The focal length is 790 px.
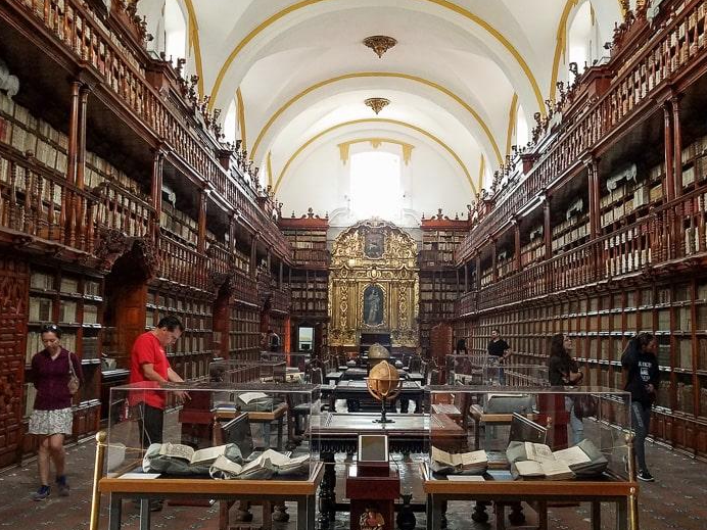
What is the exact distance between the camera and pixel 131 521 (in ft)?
18.2

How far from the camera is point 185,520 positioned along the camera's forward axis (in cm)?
559

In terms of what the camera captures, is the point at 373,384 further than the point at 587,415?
Yes

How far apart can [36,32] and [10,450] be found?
4.13 m

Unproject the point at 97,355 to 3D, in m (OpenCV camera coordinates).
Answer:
(-3.27, 1.16, 10.27)

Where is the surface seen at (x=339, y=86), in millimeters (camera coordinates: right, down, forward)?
(-467, -6199, 27096)

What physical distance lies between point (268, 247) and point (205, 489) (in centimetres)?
2114

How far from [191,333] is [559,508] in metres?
10.5

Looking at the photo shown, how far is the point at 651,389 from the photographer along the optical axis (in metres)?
7.11

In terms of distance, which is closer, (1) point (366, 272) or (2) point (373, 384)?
(2) point (373, 384)

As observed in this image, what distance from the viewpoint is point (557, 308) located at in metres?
15.0

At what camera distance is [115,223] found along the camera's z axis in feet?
34.9

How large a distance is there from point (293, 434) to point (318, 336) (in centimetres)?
2622

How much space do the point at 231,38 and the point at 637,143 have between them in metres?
10.6

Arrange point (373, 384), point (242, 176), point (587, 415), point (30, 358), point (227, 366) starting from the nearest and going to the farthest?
point (587, 415) < point (373, 384) < point (227, 366) < point (30, 358) < point (242, 176)

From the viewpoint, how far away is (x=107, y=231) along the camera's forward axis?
9.59 meters

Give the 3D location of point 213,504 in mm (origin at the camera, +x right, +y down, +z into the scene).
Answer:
(-1052, 1803, 6019)

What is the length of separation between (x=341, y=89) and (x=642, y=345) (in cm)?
2142

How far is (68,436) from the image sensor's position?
9.25 m

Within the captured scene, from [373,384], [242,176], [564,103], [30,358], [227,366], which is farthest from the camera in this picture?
[242,176]

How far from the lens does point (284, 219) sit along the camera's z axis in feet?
105

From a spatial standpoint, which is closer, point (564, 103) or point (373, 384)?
point (373, 384)

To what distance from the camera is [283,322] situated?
29.7 metres
